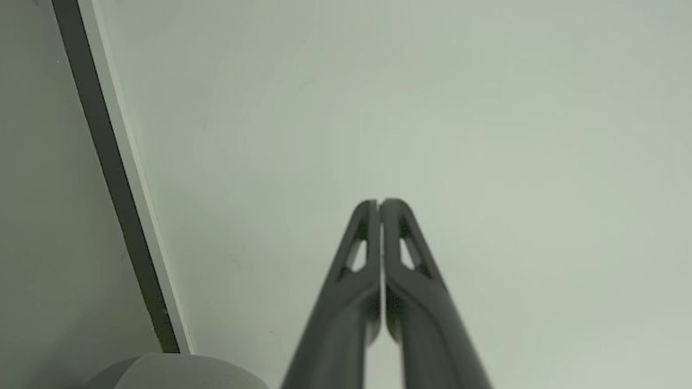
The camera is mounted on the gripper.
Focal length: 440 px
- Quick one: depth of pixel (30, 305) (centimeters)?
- 64 centimeters.
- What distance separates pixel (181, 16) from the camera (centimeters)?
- 63 centimeters.
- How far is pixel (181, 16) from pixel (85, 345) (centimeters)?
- 56 centimeters.
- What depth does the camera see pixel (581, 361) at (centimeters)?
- 92 centimeters.
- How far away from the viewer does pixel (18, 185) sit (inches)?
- 24 inches.
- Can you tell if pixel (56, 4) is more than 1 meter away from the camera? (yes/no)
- No.
